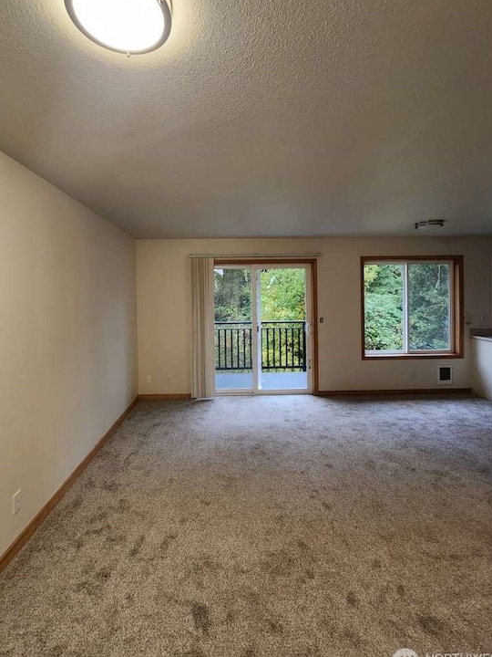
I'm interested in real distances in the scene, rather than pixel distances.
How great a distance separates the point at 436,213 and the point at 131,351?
3.82 metres

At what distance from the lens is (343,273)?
447cm

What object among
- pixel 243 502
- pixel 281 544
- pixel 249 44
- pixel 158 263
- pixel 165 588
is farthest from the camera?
pixel 158 263

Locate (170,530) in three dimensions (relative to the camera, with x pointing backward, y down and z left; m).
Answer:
(-1.97, 1.22, 0.47)

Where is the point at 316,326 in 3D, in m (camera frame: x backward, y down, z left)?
(-4.52, -0.06, -1.01)

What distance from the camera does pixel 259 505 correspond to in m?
2.21

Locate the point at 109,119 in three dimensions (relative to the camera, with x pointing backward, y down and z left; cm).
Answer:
(-126, -93, 60)

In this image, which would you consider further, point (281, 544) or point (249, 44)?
point (281, 544)

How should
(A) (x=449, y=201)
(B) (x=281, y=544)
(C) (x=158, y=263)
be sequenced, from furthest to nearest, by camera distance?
(C) (x=158, y=263)
(A) (x=449, y=201)
(B) (x=281, y=544)

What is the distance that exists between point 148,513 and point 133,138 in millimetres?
2262

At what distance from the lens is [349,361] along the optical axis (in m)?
4.59

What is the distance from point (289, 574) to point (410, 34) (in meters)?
2.30

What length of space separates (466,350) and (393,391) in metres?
1.23

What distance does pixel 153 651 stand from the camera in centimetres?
132

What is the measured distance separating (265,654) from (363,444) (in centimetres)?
206

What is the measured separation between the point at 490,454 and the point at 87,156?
156 inches

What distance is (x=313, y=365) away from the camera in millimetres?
4592

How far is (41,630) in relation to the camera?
4.54ft

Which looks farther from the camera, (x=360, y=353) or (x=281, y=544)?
(x=360, y=353)

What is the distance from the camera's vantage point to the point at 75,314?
2.45 metres

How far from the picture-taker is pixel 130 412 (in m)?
3.84

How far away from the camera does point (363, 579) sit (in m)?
1.69

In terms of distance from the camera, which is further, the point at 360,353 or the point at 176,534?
the point at 360,353
